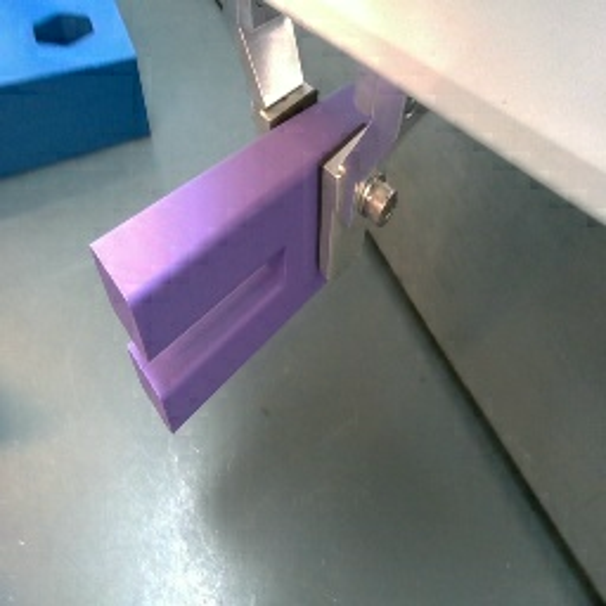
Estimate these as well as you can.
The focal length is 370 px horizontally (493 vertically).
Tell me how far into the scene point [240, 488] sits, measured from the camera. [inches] 7.1 in.
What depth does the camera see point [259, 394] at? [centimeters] 20.5 cm.
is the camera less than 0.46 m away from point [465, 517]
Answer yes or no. Yes.
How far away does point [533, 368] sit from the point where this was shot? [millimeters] 188 mm.
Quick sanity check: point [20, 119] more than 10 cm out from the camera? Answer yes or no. Yes.
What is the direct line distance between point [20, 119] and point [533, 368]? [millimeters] 339 mm.
